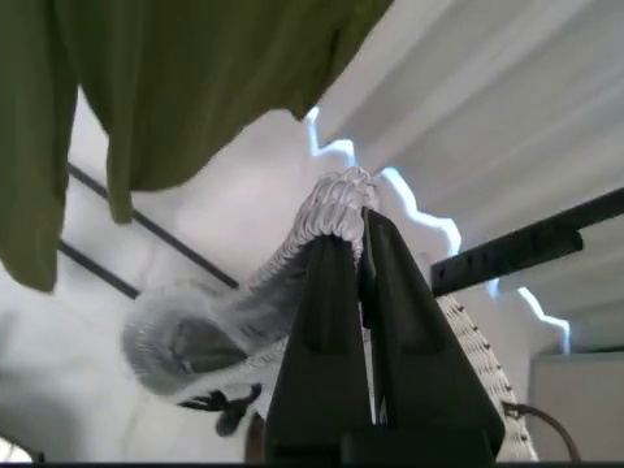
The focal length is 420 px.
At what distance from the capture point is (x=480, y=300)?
4.489 ft

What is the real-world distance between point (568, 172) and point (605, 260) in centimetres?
31.5

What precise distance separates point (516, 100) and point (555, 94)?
8.1cm

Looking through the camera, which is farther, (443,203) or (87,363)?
(443,203)

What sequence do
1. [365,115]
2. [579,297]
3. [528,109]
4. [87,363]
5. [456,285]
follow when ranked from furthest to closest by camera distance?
[579,297], [365,115], [528,109], [87,363], [456,285]

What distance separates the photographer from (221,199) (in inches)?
41.42

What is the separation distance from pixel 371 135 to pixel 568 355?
932 millimetres

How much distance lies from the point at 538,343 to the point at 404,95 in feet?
3.229

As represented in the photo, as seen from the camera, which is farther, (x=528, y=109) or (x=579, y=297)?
(x=579, y=297)

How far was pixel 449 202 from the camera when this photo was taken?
1.287 metres

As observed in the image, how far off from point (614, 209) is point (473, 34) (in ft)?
2.242

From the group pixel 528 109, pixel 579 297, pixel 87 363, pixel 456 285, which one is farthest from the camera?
pixel 579 297

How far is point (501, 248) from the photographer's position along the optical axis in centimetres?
42.7

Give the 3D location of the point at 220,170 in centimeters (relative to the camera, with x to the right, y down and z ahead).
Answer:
(-23.3, -16.1, 108.0)

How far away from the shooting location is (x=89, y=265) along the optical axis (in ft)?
2.798

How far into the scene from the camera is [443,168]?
120.2 cm

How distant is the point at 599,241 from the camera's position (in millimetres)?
1123

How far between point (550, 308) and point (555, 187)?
0.561 metres

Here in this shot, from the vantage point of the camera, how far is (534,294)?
56.15 inches

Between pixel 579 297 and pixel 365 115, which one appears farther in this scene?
pixel 579 297

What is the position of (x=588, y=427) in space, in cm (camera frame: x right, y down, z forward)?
(76.6, 53.5, 114.0)

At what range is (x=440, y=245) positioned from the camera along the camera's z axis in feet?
4.444

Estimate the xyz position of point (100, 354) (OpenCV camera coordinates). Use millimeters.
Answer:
(-405, 231, 810)
